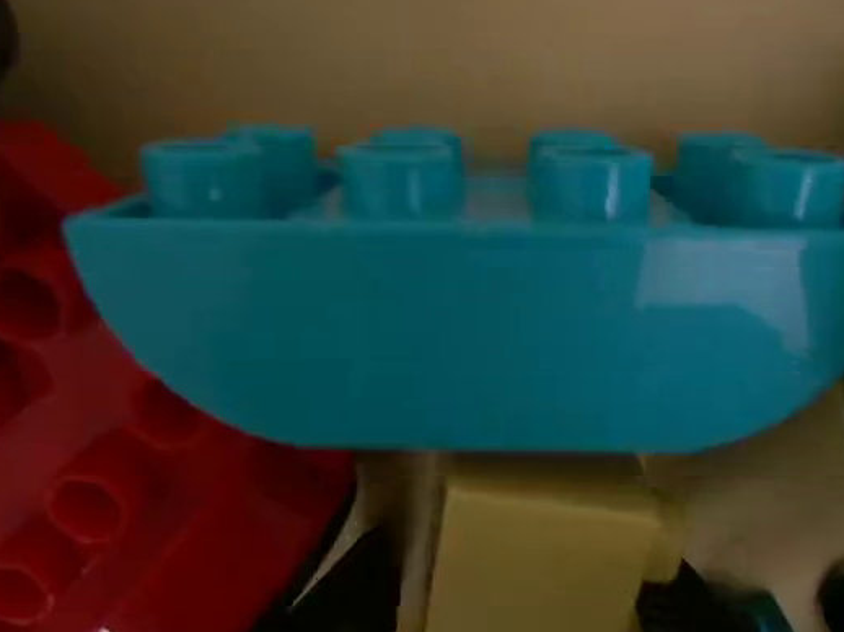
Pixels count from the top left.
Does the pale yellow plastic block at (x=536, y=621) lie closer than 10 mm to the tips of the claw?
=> no
